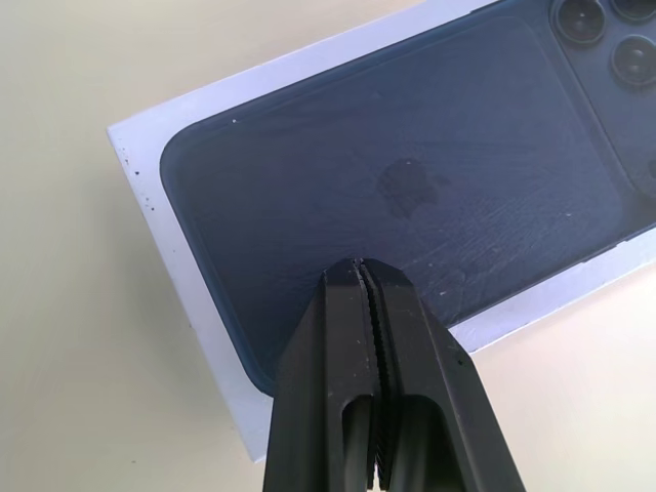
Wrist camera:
point x=394, y=121 z distance from camera: 104 mm
range to point x=578, y=210: 106 mm
d(point x=545, y=299, point x=449, y=173): 41 mm
camera range to point x=240, y=257: 96 mm
range to point x=449, y=173: 104 mm
estimated depth of point x=545, y=299: 104 mm
